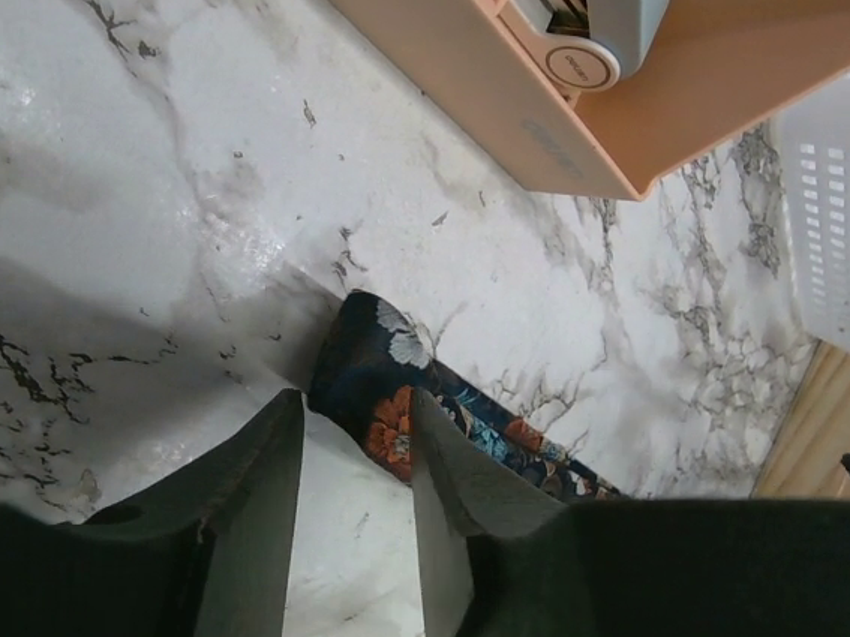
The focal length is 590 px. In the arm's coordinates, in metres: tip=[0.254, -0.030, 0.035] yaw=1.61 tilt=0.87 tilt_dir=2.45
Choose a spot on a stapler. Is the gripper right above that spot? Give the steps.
Stapler: at (585, 17)
Where the gripper would land: (356, 402)
Error right in the image ≈ 0.081 m
Error up in the image ≈ 0.099 m
Image right, in the arm's axes = (cos(yaw), sin(yaw)) = (cos(1.61), sin(1.61)) = (-0.039, 0.999)
Image up, in the arm's axes = (-sin(yaw), cos(yaw)) = (-0.999, -0.039)
Move = error right × image right + error up × image up = 0.081 × (-0.039, 0.999) + 0.099 × (-0.999, -0.039) = (-0.102, 0.077) m
Target = tip + move = (0.254, -0.030) + (-0.102, 0.077) = (0.152, 0.047) m
Length of the move = √((-0.102)² + 0.077²) = 0.128 m
Lined up (within 0.02 m)? 0.128 ≥ 0.02, so no
